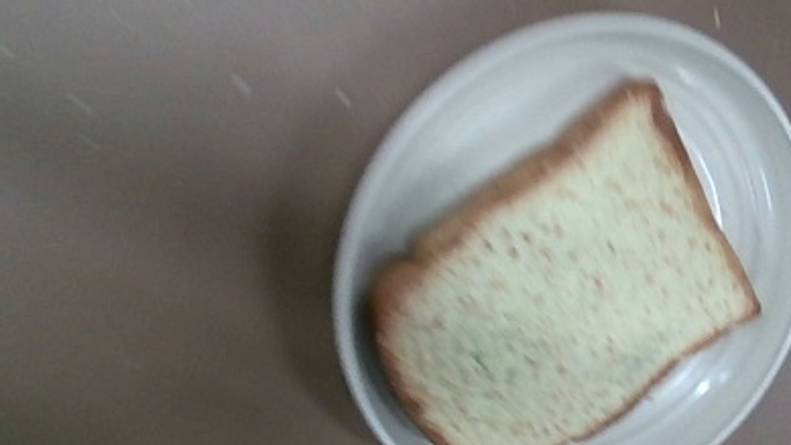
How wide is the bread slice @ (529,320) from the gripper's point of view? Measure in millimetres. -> Roughly 139 mm
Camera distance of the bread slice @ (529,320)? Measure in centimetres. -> Roughly 29.0 cm
